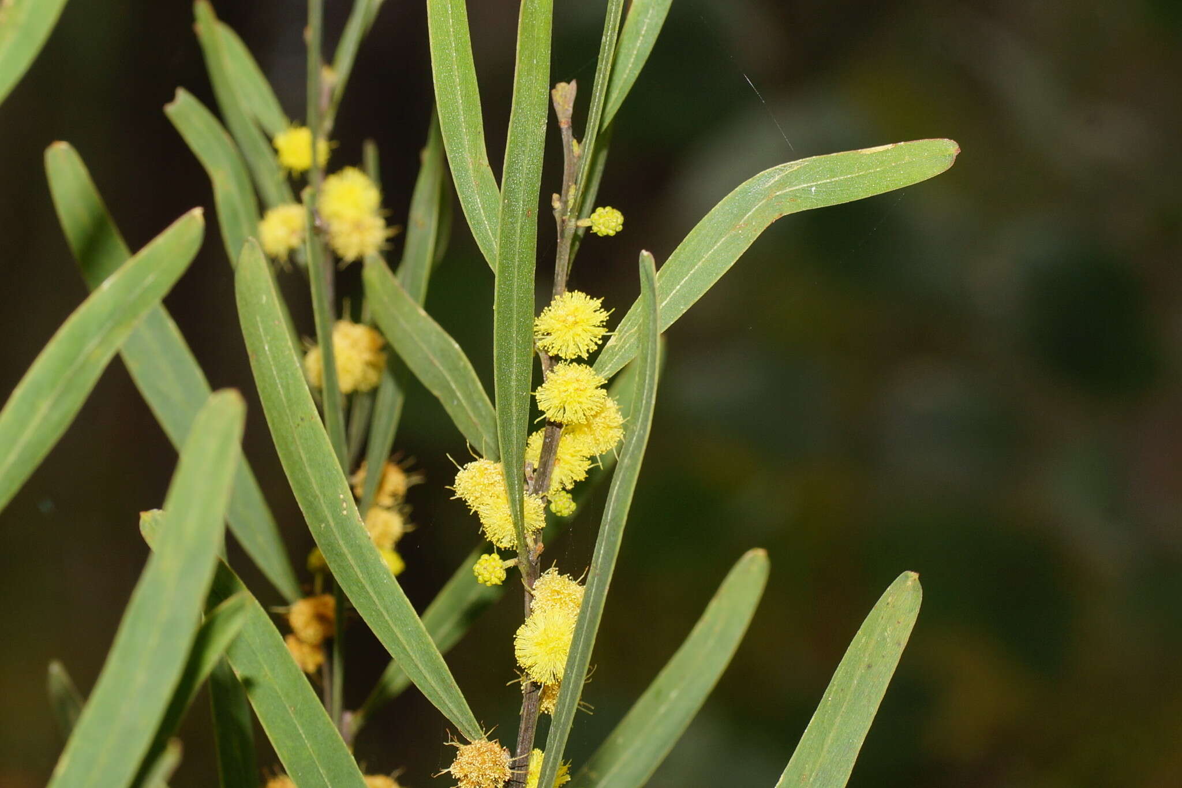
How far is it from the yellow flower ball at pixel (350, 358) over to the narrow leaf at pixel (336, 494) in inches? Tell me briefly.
Roughly 1.8in in a straight line.
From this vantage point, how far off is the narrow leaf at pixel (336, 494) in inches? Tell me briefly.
Roughly 4.3in from the viewpoint.
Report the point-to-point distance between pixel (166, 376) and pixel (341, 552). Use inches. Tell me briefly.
Estimated: 1.6in.
